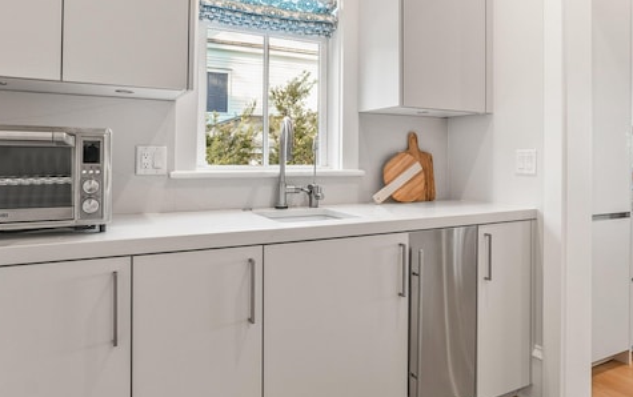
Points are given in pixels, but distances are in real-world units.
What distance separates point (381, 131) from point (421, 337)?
1.15 metres

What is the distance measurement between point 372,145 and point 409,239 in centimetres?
85

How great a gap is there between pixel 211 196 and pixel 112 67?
714mm

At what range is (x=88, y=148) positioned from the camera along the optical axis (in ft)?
4.52

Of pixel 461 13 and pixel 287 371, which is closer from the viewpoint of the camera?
pixel 287 371

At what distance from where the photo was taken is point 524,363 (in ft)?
6.94

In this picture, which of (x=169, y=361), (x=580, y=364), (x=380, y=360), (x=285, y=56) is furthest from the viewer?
(x=285, y=56)

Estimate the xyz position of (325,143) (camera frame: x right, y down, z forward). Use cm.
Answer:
(5, -29, 249)

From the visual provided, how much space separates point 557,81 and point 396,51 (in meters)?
0.71

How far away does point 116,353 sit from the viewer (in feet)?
4.28

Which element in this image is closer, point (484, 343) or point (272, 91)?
point (484, 343)

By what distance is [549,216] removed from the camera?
2.04 meters

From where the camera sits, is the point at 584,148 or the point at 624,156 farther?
the point at 624,156

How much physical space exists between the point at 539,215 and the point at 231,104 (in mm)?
1520

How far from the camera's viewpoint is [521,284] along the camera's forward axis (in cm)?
209

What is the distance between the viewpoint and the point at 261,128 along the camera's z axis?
237 centimetres

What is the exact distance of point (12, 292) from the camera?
119 cm

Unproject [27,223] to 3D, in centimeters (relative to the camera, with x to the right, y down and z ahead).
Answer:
(-79, 7, 130)

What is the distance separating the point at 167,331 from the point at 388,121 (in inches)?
64.9

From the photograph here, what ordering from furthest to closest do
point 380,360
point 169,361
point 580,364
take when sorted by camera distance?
point 580,364, point 380,360, point 169,361

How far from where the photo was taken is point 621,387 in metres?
2.30

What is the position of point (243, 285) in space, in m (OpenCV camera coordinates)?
(-0.23, 0.27, 1.46)

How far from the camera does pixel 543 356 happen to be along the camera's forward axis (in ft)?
6.84
